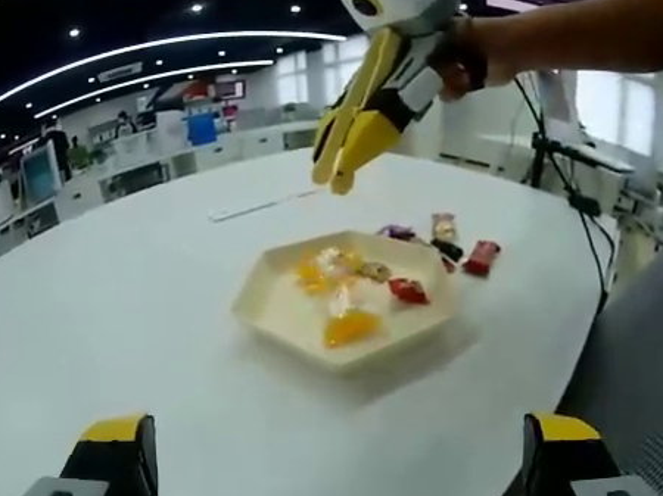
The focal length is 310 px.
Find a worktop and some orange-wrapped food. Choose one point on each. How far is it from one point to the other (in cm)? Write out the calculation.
Worktop: pixel (106, 320), depth ≈ 31.2 cm
Orange-wrapped food: pixel (351, 327), depth ≈ 26.4 cm
Offset across the image ≈ 29.5 cm
Depth offset = 31.2 - 26.4 = 4.8 cm
Total distance = √(offset across the image² + depth offset²) = √(29.5² + 4.8²) = 29.9 cm
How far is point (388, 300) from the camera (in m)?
0.313
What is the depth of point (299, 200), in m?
0.622
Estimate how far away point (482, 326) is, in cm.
27.9
